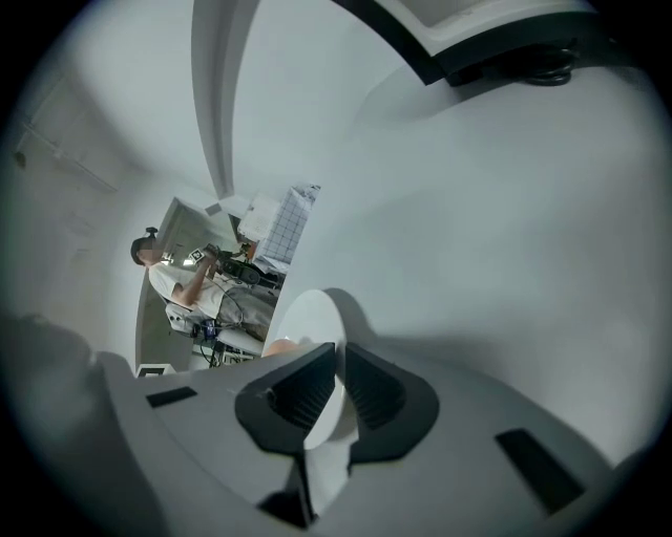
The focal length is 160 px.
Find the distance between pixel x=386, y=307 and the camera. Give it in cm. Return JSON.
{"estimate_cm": 10.5}
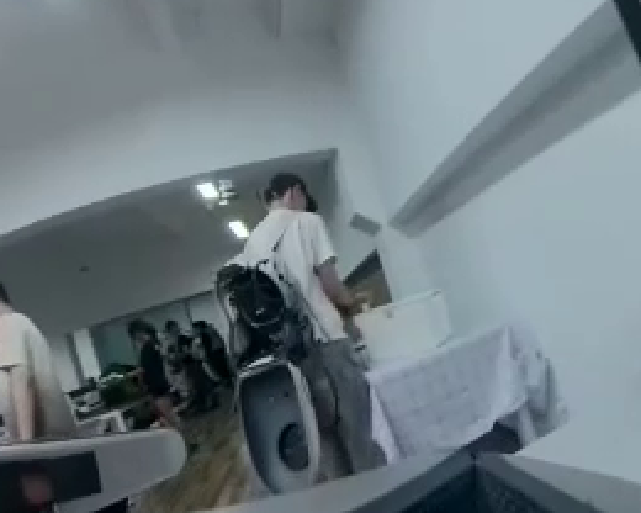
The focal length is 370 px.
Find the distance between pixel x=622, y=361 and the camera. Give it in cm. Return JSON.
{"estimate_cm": 82.2}
